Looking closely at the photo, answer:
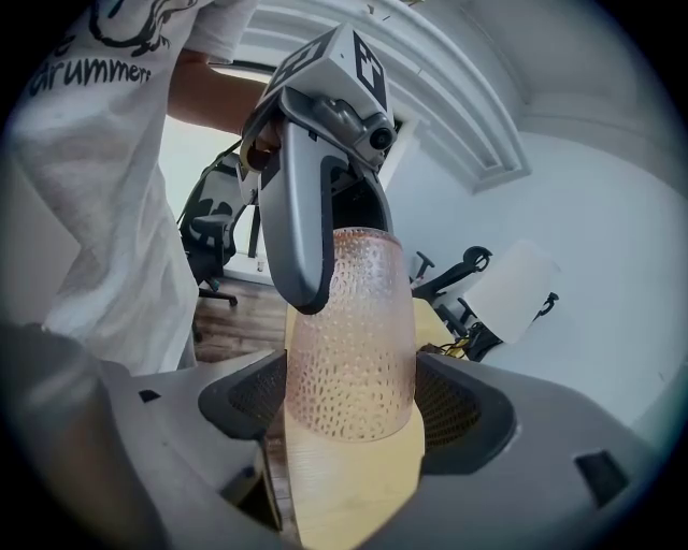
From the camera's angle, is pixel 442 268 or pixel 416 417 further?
pixel 442 268

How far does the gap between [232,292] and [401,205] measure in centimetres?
167.1

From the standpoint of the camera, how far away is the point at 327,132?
0.271 feet

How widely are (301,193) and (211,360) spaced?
116.9cm

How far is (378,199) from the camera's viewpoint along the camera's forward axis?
0.132m

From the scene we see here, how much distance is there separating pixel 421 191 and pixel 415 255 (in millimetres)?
673

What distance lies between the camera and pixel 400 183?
1193 millimetres

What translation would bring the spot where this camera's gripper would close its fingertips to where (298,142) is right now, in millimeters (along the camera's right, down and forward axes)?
(-16, -118, -41)

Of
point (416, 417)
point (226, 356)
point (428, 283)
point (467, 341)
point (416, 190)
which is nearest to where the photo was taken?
point (416, 417)

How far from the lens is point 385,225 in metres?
0.136

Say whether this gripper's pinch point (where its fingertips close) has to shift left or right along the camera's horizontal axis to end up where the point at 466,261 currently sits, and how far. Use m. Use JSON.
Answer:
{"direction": "right", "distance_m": 0.782}

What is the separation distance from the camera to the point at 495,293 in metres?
0.238

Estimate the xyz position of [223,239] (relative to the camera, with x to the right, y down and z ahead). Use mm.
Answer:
(-629, -184, 721)

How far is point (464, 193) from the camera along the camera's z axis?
1.378m

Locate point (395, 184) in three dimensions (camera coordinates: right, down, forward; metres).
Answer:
(0.407, -0.729, 1.188)

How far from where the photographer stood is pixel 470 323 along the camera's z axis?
124.2cm

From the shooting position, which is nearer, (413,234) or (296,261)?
(296,261)

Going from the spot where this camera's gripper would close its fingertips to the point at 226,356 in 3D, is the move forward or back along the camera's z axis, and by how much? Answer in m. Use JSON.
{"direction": "forward", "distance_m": 0.710}

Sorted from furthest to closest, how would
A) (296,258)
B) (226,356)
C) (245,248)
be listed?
1. (245,248)
2. (226,356)
3. (296,258)

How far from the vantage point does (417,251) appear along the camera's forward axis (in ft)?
5.518

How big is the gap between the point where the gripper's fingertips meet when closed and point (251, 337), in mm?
1164

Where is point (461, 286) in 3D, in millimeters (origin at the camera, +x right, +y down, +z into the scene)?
(1112, 113, 1354)

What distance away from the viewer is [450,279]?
42.79 inches

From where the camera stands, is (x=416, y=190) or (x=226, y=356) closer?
(x=226, y=356)

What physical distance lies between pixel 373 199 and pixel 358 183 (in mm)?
19

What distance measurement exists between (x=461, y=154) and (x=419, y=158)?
509 millimetres

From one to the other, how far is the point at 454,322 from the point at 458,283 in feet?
2.174
